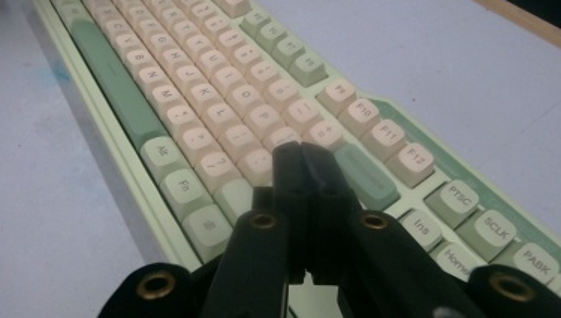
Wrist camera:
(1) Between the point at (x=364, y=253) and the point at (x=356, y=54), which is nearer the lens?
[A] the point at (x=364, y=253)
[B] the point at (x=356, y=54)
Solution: [A] the point at (x=364, y=253)
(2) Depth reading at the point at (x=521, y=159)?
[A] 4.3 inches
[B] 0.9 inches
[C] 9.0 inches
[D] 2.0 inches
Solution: [C] 9.0 inches
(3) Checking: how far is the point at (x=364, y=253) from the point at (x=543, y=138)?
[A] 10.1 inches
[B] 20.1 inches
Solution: [A] 10.1 inches
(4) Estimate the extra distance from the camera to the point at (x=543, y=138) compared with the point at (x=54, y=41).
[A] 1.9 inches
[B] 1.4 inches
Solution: [B] 1.4 inches
